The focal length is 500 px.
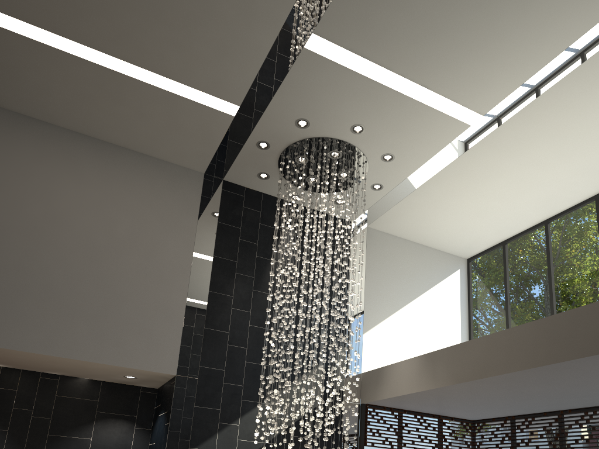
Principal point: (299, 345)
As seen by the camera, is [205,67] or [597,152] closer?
[205,67]

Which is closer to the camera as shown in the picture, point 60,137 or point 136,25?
point 136,25

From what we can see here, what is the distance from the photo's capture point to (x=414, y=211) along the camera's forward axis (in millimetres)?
8257

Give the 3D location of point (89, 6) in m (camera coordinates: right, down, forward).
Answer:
(-2.10, -3.39, 5.05)

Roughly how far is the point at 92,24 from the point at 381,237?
5.35 meters

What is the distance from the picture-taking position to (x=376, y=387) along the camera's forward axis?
7666 millimetres

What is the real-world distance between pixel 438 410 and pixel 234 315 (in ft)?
11.6

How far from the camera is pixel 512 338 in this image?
17.9ft

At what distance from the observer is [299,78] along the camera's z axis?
574 cm

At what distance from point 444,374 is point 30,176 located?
589cm

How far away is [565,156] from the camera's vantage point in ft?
22.0

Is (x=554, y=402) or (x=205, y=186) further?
(x=205, y=186)

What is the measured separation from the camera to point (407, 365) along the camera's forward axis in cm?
706

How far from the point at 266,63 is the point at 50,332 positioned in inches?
160

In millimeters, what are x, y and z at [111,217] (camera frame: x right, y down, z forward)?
(-2565, -1752, 6878)

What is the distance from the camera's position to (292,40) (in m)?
5.26

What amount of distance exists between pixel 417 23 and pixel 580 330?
3.39 m

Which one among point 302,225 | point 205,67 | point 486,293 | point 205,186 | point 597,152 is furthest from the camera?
point 486,293

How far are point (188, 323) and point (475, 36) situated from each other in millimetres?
4769

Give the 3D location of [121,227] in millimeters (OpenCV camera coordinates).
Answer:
(-2440, -1624, 6908)

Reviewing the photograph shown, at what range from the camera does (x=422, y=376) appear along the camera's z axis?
22.0 ft

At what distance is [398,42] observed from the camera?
5.20 m

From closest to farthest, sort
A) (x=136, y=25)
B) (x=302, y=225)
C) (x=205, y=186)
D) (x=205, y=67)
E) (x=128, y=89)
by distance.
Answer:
(x=136, y=25), (x=205, y=67), (x=128, y=89), (x=205, y=186), (x=302, y=225)
